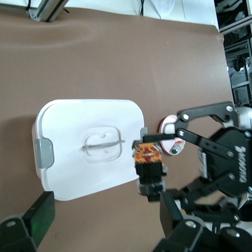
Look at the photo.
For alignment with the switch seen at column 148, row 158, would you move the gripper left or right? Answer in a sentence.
Compared with the jaws, the switch seen at column 148, row 158 is off to the right.
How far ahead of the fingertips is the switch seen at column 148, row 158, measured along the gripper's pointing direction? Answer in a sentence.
Along where the gripper points, the separation between its tips and the switch seen at column 148, row 158 is 71 mm.
